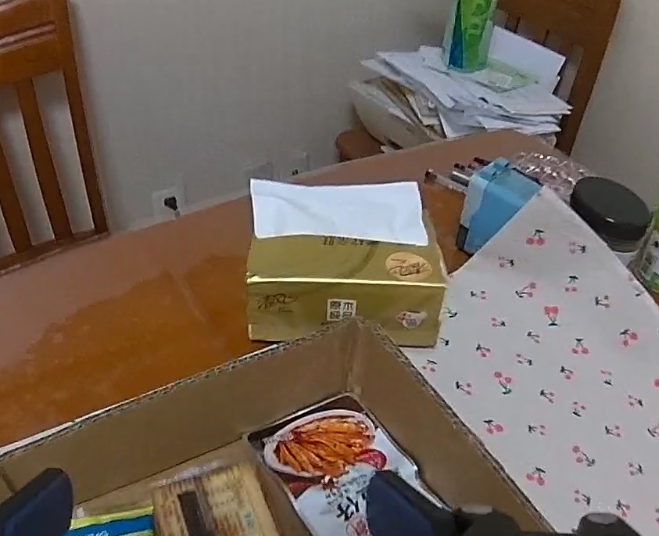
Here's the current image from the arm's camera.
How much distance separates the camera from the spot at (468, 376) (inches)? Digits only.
15.3
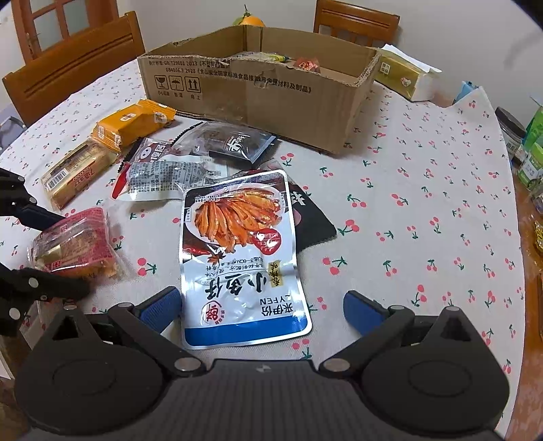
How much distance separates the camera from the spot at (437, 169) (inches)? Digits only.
9.2
